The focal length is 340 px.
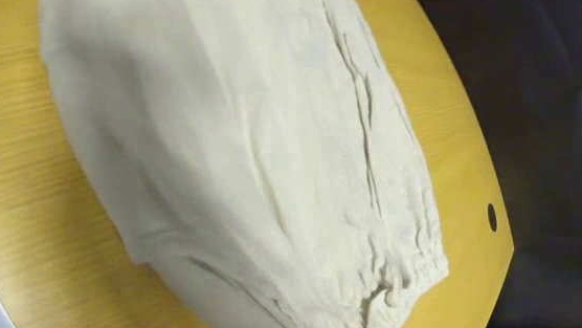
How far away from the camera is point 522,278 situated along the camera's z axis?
0.650 metres

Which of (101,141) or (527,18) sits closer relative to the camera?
(101,141)

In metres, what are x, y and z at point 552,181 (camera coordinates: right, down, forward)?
(0.557, 0.023, 0.557)

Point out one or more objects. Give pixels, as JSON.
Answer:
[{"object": "table", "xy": [12, 162]}, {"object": "gathered elastic waist", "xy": [389, 293]}]

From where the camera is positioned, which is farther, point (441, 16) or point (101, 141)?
point (441, 16)

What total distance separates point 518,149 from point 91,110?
74.6 centimetres

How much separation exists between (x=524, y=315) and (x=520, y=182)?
0.381m

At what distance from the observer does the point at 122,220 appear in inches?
5.95

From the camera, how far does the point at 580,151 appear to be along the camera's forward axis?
48.4 centimetres

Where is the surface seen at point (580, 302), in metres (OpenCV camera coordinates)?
(0.687, 0.343, 0.500)

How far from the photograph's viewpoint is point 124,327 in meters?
0.135

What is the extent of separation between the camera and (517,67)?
0.544 m

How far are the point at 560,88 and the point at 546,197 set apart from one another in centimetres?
27.5

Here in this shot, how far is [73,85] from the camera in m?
0.145

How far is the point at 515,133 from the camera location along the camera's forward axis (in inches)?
23.60

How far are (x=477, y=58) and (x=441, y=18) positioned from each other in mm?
126

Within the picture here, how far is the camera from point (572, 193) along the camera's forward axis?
0.522m
